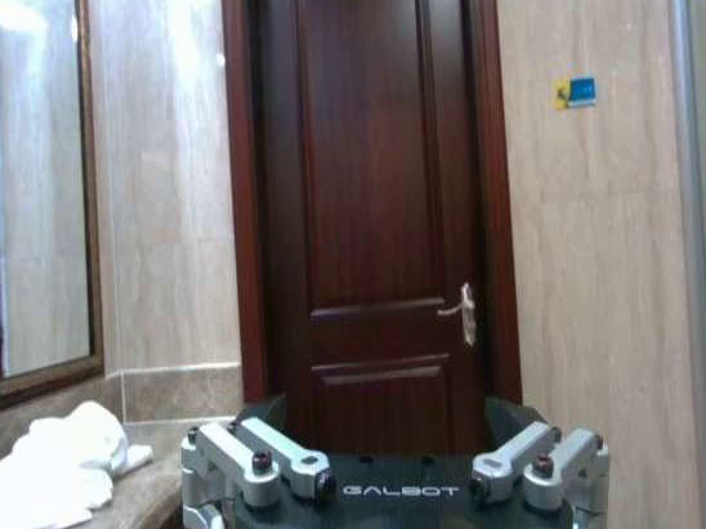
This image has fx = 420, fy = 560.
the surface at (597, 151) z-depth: 121 centimetres
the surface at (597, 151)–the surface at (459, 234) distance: 43 centimetres
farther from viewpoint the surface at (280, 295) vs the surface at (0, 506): the surface at (280, 295)
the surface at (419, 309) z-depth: 133 centimetres
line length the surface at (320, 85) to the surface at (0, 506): 110 centimetres
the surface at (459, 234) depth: 133 centimetres
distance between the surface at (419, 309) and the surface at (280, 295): 45 centimetres
